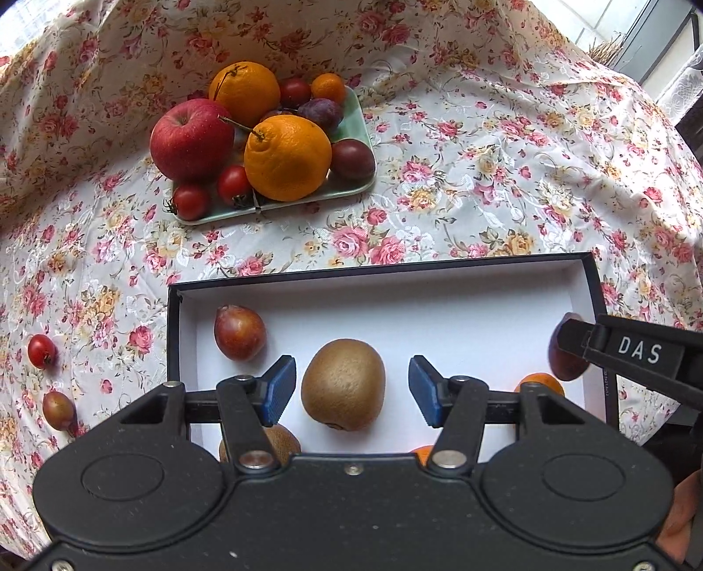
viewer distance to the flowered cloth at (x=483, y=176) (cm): 28.9
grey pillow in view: NO
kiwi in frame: YES
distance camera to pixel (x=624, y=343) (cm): 11.4
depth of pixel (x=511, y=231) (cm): 27.3
